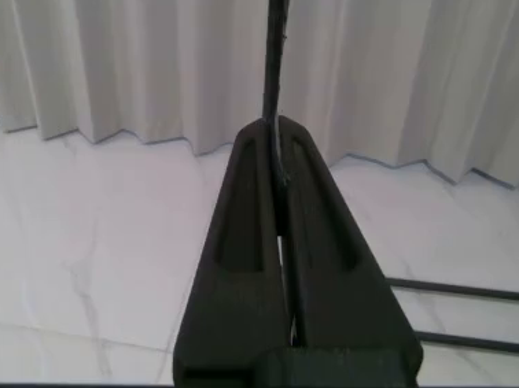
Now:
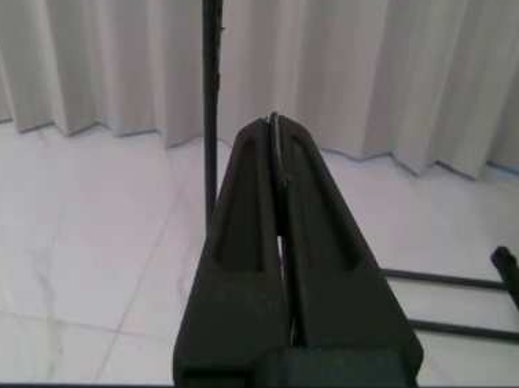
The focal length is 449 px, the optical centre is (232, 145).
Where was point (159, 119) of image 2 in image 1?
[188, 126]
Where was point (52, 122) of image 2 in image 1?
[77, 129]
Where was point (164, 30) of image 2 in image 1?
[196, 36]
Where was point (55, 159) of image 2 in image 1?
[83, 168]
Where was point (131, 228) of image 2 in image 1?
[168, 240]
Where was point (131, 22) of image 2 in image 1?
[161, 27]
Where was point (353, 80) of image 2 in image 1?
[390, 86]
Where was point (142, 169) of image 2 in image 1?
[173, 178]
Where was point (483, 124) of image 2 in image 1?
out of view
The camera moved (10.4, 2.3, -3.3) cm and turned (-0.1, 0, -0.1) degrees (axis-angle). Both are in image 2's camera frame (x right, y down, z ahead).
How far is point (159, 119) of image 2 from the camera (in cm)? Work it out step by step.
In image 1: (188, 126)
Lens distortion: small
Without the rotation = (188, 126) rotated by (0.1, 0, 0.1) degrees = (188, 125)
Disparity in x = 188 - 159 = 29 px
Pixels from centre = 188 - 232 = -44 px
Depth = (focal length × move right - pixels from centre × move ahead) / disparity = (449 × 10.4 - (-44) × (-3.3)) / 29 = (4669.6 - 145.2) / 29 = 4524.4 / 29 = 156.0 cm
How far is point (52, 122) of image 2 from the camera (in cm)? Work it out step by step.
In image 1: (77, 129)
Lens distortion: small
Without the rotation = (77, 129) rotated by (0.1, 0, 0.1) degrees = (77, 128)
Disparity in x = 77 - 52 = 25 px
Pixels from centre = 77 - 232 = -155 px
Depth = (focal length × move right - pixels from centre × move ahead) / disparity = (449 × 10.4 - (-155) × (-3.3)) / 25 = (4669.6 - 511.5) / 25 = 4158.1 / 25 = 166.3 cm
